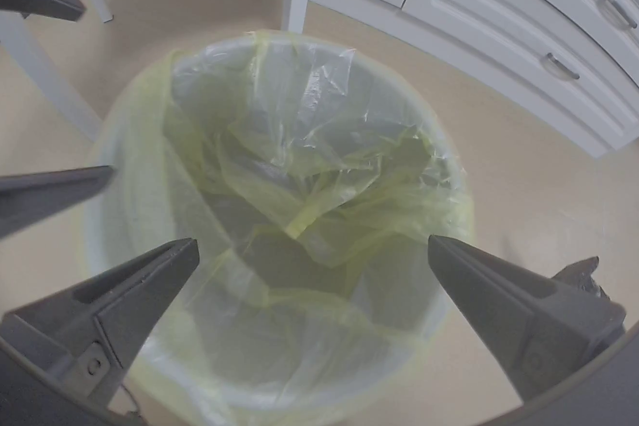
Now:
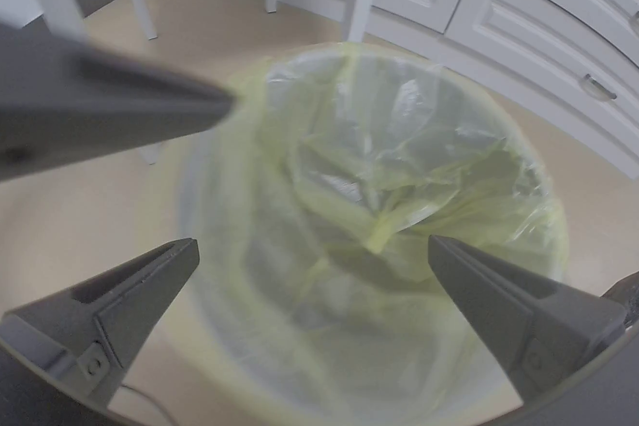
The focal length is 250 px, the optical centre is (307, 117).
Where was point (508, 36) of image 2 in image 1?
[466, 11]
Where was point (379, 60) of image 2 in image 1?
[289, 47]
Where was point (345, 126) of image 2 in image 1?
[260, 113]
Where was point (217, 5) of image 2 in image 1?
out of view
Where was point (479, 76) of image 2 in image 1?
[438, 51]
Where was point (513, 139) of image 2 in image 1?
[426, 128]
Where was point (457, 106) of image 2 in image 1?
[370, 92]
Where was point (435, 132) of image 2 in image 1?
[349, 118]
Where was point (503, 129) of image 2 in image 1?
[416, 117]
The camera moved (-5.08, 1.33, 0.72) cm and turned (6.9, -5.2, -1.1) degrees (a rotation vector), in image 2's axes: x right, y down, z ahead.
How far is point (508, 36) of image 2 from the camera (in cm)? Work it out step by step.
Match in image 1: (466, 11)
Lens distortion: too large to triangulate
Estimated depth: about 44.0 cm
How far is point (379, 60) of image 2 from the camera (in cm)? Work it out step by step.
Match in image 1: (289, 47)
Lens distortion: small
Corrected for the turn = (289, 47) rotated by (-6.9, 5.2, 1.1) degrees = (313, 79)
Parallax in x = 313 - 379 = -66 px
Pixels from centre = 313 - 307 = 6 px
Depth = (focal length * move right - pixels from centre * move ahead) / parallax = (250 * (-5.08) - 6 * 0.72) / (-66) = (-1270 - 4.32) / (-66) = -1274.32 / (-66) = 19.3 cm
